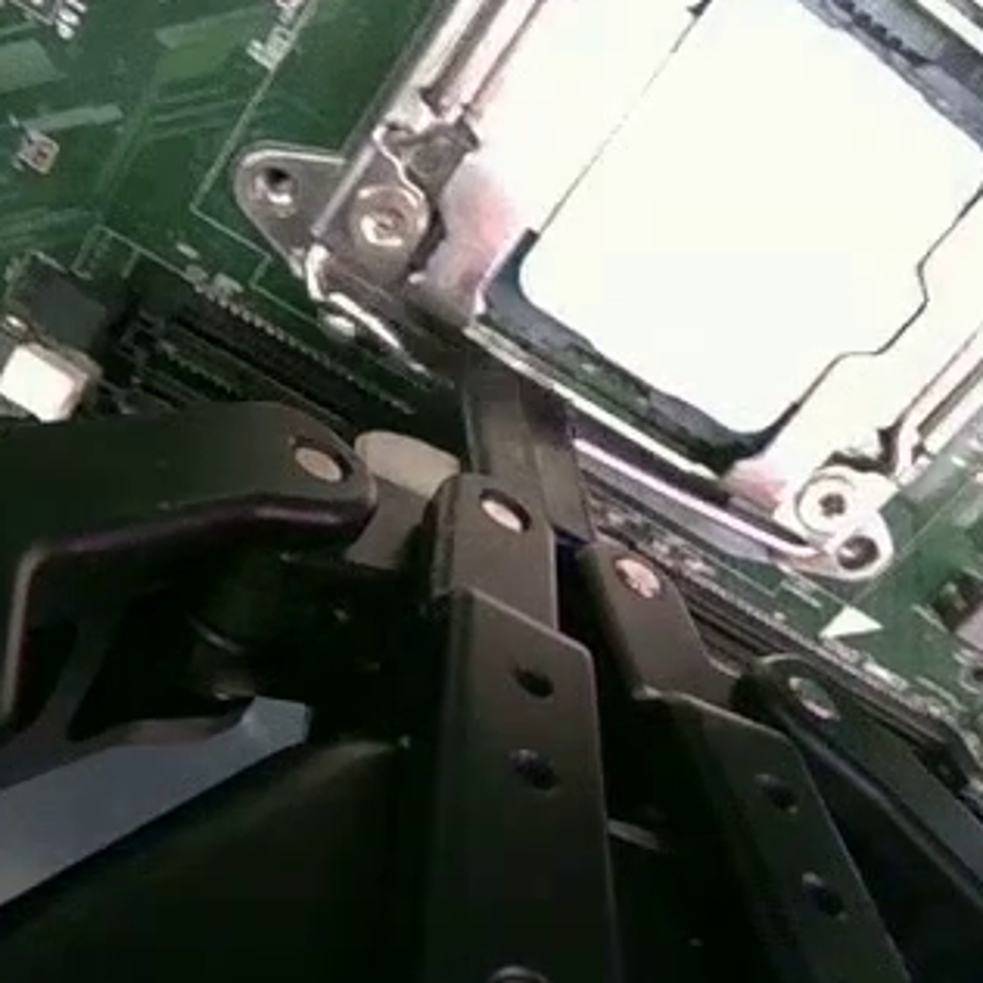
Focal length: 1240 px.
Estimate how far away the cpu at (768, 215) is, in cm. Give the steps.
Physical size: about 4.3 cm
Edge pixels: (648, 380), (879, 64)
Size in the image = sqrt((879 - 648)^2 + (380 - 64)^2) = 391 px
Depth = focal length * physical size / size in the image = 1240 * 4.3 / 391 = 13.6 cm
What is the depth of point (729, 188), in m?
0.140
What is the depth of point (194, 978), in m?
0.066
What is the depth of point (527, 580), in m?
0.112
